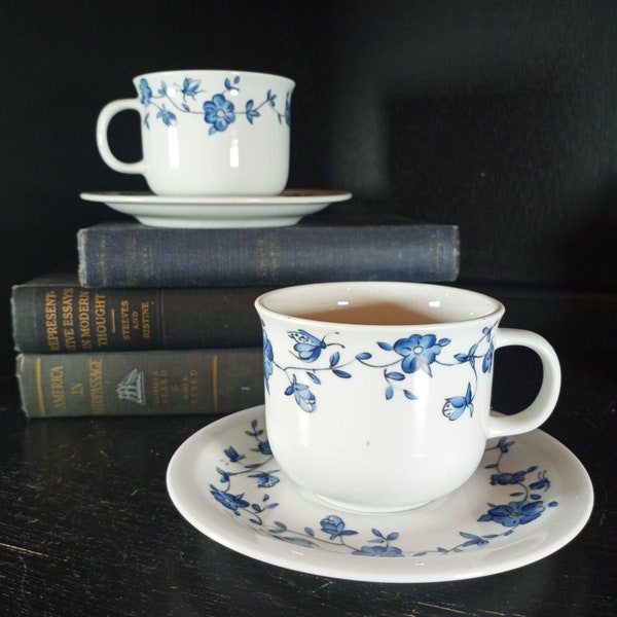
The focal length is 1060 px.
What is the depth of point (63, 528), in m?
0.410
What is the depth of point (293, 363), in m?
0.401
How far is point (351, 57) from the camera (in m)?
0.670
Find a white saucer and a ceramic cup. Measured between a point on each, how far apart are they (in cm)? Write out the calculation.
White saucer: at (404, 542), depth ~ 38.2 cm
Ceramic cup: at (387, 389), depth ~ 38.6 cm
Offset in the image plane ~ 5.5 cm
Depth offset = 38.6 - 38.2 = 0.4 cm
Straight-line distance = sqrt(offset in the image plane**2 + depth offset**2) = sqrt(5.5**2 + 0.4**2) = 5.5 cm
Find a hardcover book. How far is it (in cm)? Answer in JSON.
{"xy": [268, 252], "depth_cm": 52.6}
